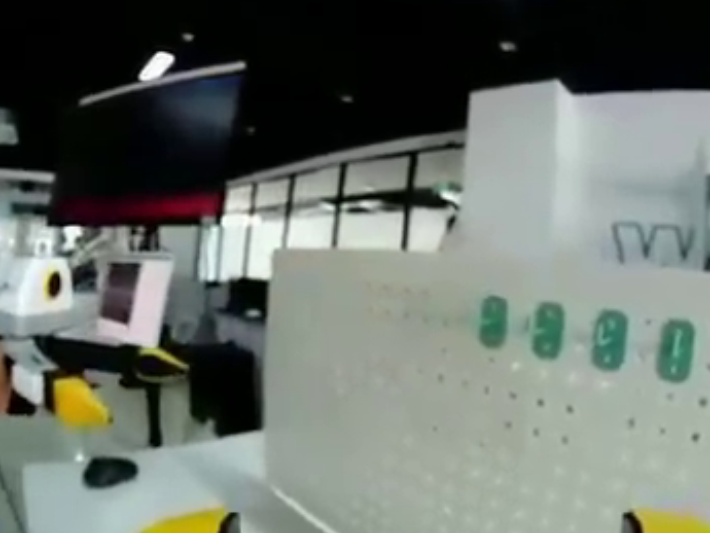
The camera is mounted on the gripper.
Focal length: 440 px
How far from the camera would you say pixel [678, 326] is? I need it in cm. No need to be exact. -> 24
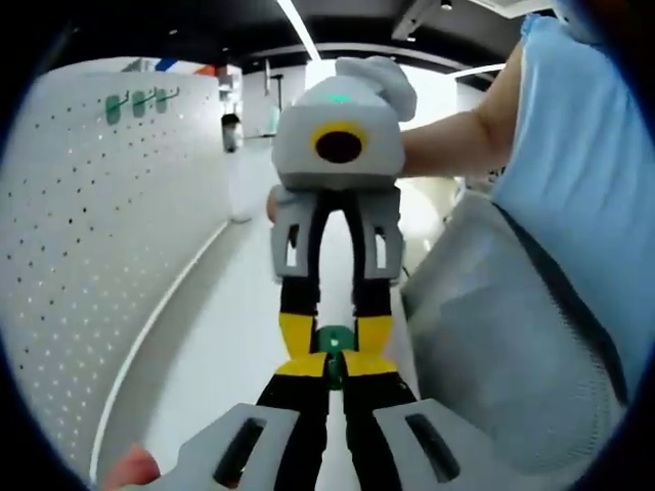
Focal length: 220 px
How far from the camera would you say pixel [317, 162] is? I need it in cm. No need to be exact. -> 11
